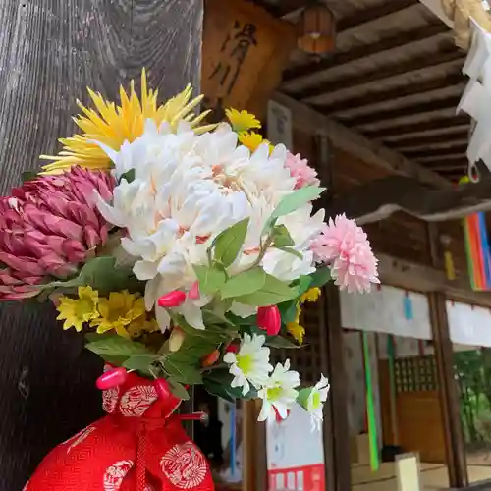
Query: The green leaf seen at <99, 277> is less than 20 cm from camera, true?
Result: No
Query: depth from camera for the white chrysanthemum flower seen at <199, 207>
Give it in cm. Number only.
Result: 52.4
Query: Depth to the yellow spider chrysanthemum seen at <121, 125>, please. Give it in cm. Number only.
Result: 58.4
Query: What distance separates the spot at <4, 326> from the camera? Give it in cm. Number only.
Result: 61.8
Query: The spot at <144, 175> is how far from the camera? Give it in cm. Number only.
Result: 53.7
Query: Range to the spot at <350, 282>? Give it in cm. Number only.
Result: 58.4
